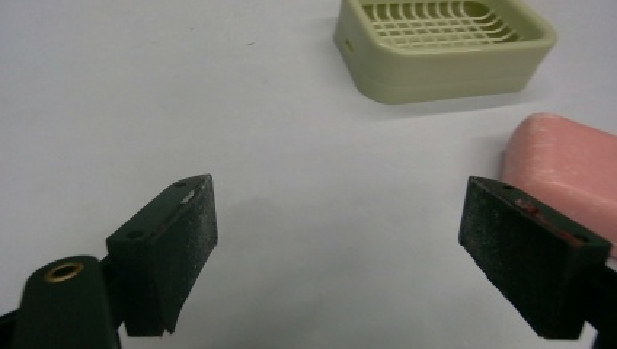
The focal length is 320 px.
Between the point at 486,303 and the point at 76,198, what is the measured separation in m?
0.180

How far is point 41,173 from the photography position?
0.144 metres

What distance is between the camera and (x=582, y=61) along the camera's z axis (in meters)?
0.237

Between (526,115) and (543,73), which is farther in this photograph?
(543,73)

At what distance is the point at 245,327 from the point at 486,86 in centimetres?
19.3

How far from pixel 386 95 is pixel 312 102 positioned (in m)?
0.044

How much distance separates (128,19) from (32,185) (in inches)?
5.40

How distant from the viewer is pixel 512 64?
0.187 meters

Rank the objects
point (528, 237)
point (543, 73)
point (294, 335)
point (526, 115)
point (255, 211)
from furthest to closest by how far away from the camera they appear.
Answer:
point (543, 73) > point (526, 115) > point (255, 211) > point (294, 335) > point (528, 237)

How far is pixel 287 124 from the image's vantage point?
0.174 meters

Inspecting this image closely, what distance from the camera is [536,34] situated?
7.68 inches

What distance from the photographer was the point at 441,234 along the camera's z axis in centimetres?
14.3

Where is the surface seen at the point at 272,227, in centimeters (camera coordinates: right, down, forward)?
(-1.6, 2.3, 13.9)

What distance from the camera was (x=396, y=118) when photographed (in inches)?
7.23

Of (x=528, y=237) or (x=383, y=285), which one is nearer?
(x=528, y=237)

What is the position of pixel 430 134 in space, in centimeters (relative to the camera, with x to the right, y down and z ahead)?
(6.9, -2.3, 17.9)

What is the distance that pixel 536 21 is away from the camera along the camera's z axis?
19.8 centimetres

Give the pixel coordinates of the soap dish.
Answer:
[444, 44]
